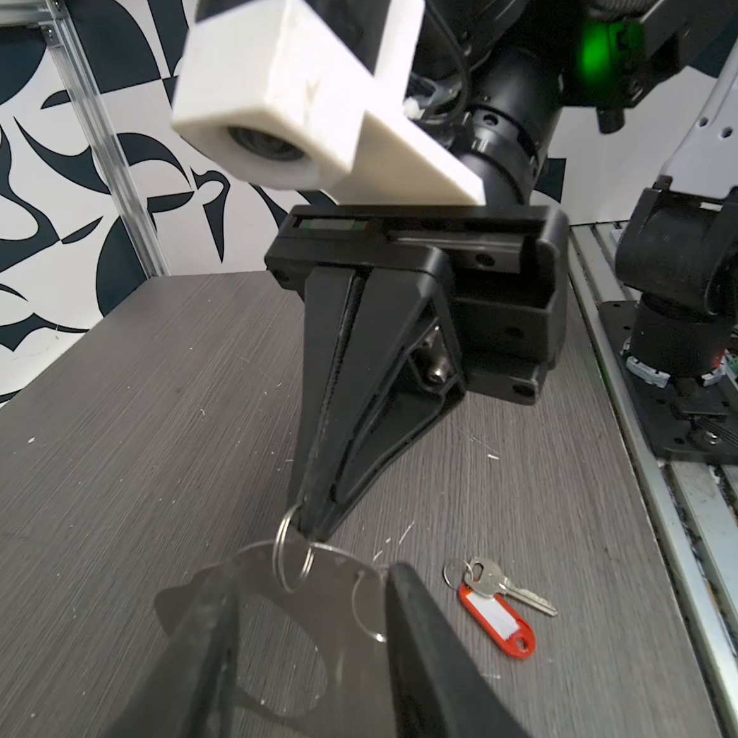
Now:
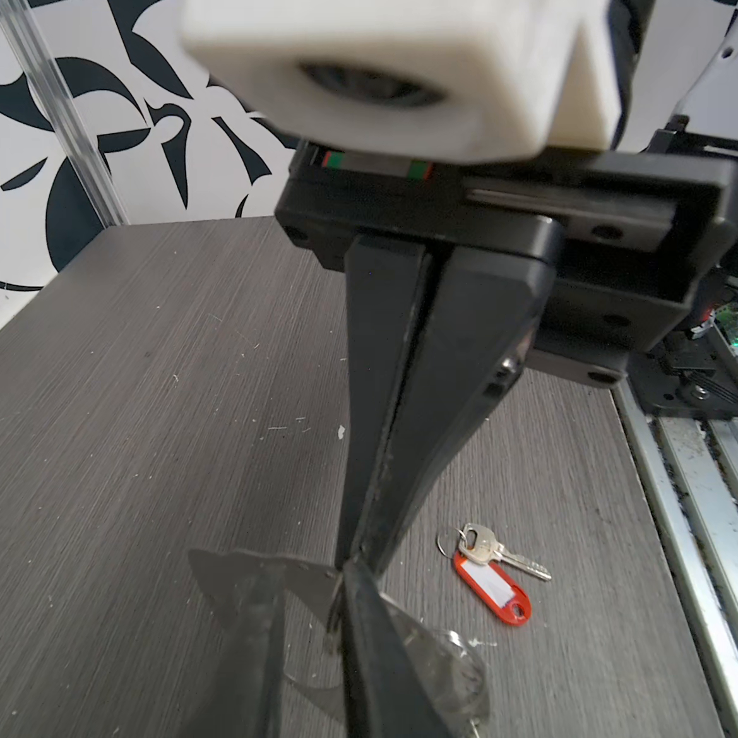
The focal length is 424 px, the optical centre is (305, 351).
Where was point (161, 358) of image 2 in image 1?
[190, 394]
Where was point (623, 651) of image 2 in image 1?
[630, 690]
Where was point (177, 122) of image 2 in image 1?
[218, 186]
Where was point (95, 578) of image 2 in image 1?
[116, 593]
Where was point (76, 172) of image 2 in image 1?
[126, 229]
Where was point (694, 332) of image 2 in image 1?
[705, 379]
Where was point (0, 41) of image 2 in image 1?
[73, 121]
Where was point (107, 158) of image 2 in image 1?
[154, 217]
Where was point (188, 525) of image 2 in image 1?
[205, 547]
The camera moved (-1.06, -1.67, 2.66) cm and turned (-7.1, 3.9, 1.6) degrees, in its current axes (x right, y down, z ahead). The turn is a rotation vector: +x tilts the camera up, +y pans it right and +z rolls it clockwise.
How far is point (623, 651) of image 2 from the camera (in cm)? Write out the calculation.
Match in image 1: (630, 690)
Lens distortion: small, but non-square pixels can throw off triangulation
Depth ≈ 22.7 cm
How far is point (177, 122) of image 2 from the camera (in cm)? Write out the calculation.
Match in image 1: (218, 186)
Lens distortion: small, but non-square pixels can throw off triangulation
Depth ≈ 68.4 cm
